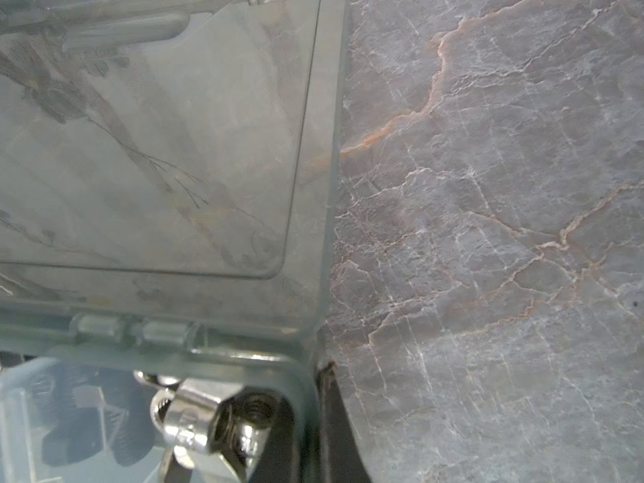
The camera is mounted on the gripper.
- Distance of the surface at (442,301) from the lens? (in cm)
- It's 14.5 centimetres away.
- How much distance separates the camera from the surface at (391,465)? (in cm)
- Roughly 13.8 centimetres from the viewpoint.
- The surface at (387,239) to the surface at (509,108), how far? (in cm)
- The distance is about 9.5 centimetres.
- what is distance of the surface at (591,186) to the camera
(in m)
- It's 0.145 metres away.
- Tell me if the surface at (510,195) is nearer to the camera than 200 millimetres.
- Yes.
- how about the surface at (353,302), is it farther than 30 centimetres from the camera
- No.
